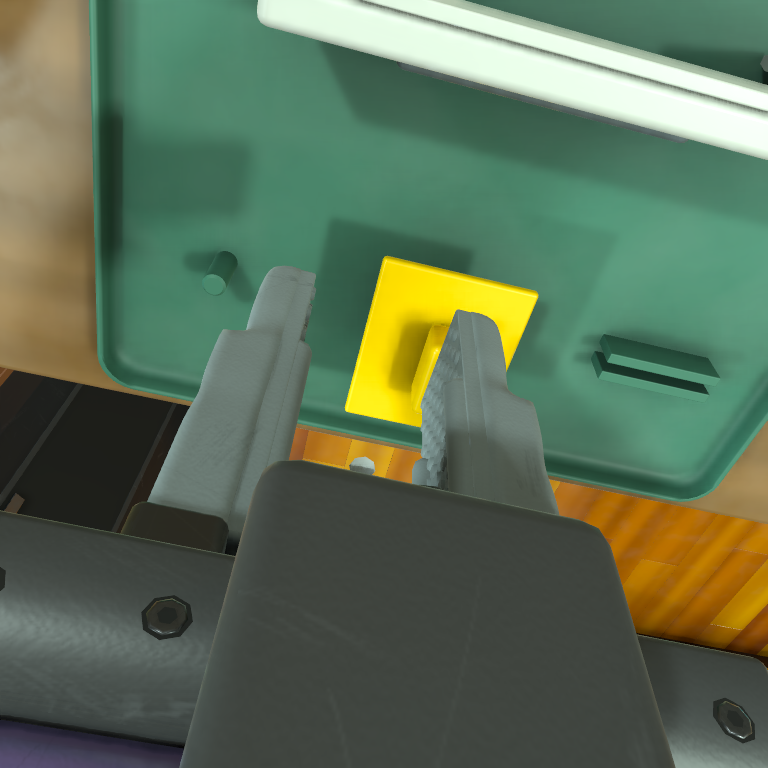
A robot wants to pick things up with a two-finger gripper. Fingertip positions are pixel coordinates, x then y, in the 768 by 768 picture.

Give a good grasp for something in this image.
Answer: [[632, 394], [671, 327]]

